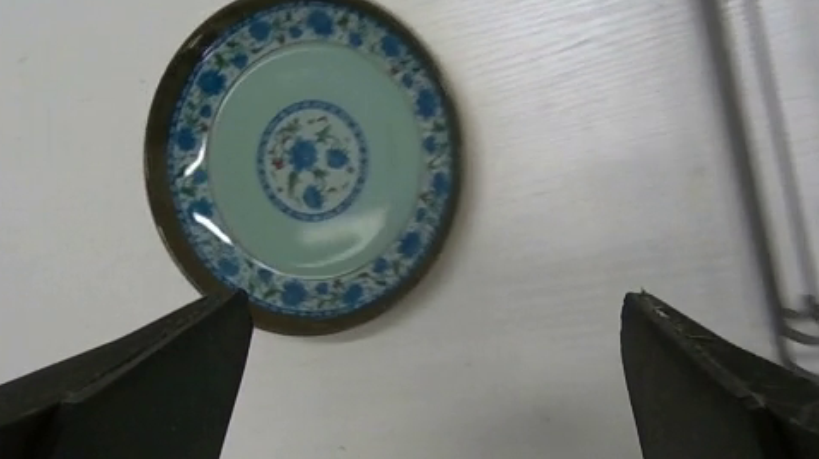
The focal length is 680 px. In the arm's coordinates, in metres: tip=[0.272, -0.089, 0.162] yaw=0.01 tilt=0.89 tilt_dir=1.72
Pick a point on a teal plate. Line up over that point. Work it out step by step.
Teal plate: pixel (302, 144)
Where the gripper would land: (504, 269)
Error right in the picture: about -0.089 m
Error up in the picture: about 0.056 m
Picture right, in the arm's axes = (cos(yaw), sin(yaw)) = (cos(0.01), sin(0.01)) = (1.000, 0.010)
Picture up, in the arm's axes = (-sin(yaw), cos(yaw)) = (-0.010, 1.000)
Move = error right * picture right + error up * picture up = -0.089 * (1.000, 0.010) + 0.056 * (-0.010, 1.000) = (-0.090, 0.055) m
Target = tip + move = (0.272, -0.089) + (-0.090, 0.055) = (0.182, -0.034) m
Distance to move = sqrt((-0.090)^2 + 0.055^2) = 0.105 m
Lined up before the move (within 0.02 m)? 0.105 >= 0.02, so no
